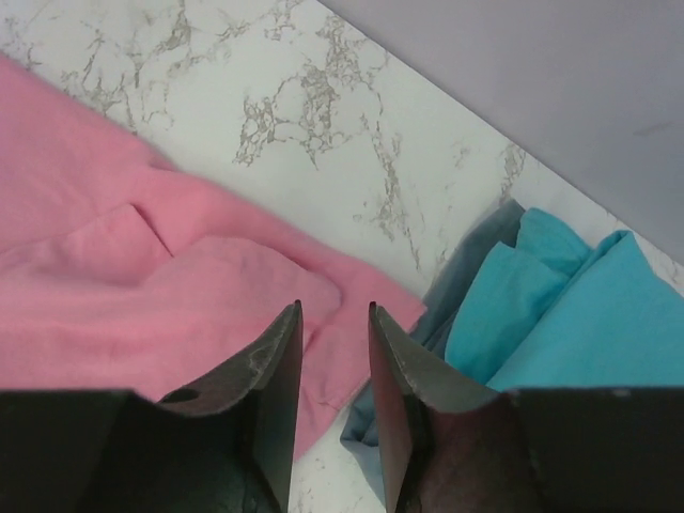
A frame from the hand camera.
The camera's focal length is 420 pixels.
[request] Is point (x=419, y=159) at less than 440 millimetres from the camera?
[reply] Yes
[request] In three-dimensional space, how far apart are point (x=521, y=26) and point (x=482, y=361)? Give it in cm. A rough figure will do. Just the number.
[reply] 20
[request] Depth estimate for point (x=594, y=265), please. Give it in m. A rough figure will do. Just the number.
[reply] 0.24
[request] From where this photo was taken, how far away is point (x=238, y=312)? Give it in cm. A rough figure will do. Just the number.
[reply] 26
